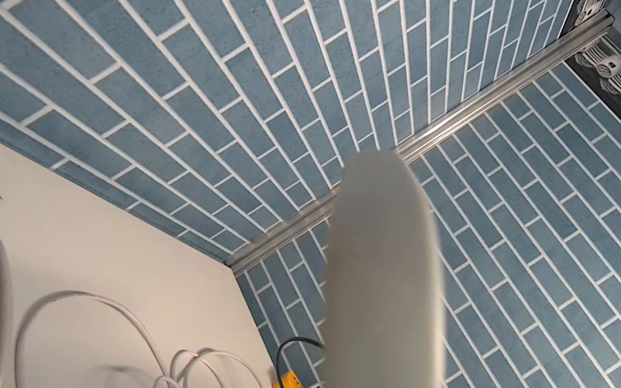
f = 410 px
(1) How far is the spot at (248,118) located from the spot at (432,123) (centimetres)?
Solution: ~41 centimetres
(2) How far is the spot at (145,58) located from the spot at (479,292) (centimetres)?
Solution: ~62 centimetres
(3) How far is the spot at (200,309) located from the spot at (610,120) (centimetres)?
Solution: ~82 centimetres
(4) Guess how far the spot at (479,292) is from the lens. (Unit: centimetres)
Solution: ~72 centimetres
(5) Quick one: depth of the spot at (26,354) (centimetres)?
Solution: ~32 centimetres
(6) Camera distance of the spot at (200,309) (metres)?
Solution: ~0.61 metres
